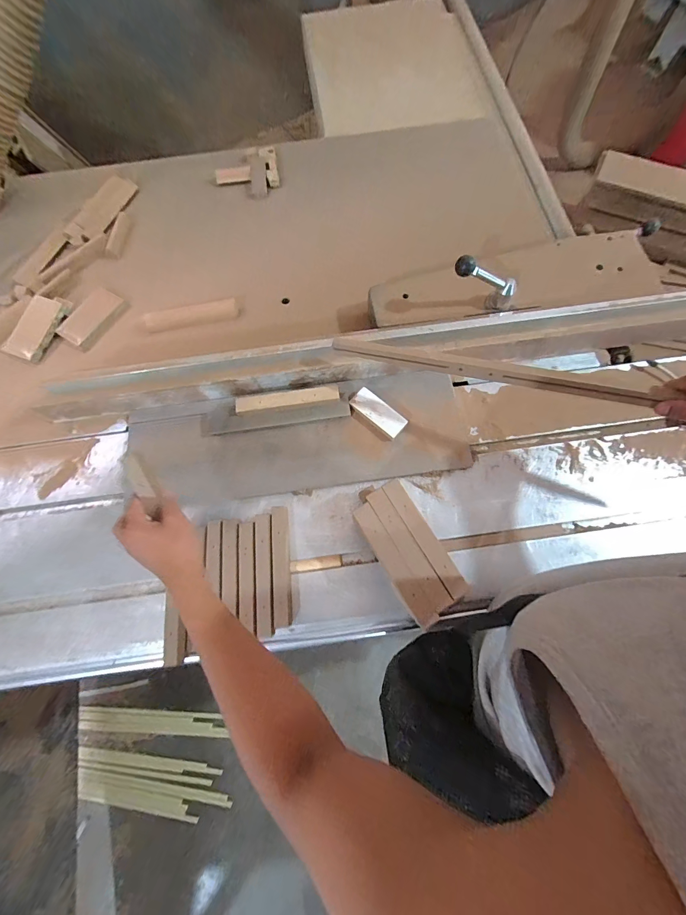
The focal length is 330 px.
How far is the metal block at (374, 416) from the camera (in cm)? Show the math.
Opposite edges: (352, 395), (400, 433)
Real size ≈ 10.7 cm
Size in the image = √((400 - 352)² + (433 - 395)²) = 61 px
Depth = focal length · real size / size in the image = 330 · 10.7 / 61 = 57.9 cm
